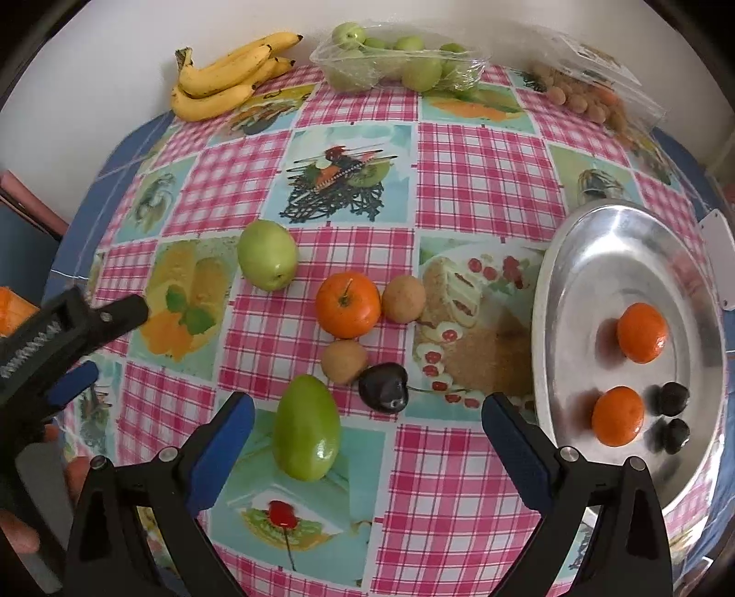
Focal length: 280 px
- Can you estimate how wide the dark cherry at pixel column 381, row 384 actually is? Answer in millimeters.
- 25mm.
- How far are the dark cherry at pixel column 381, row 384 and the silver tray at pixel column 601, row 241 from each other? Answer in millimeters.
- 192mm.
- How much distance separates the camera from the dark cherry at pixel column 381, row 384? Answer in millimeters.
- 142mm.
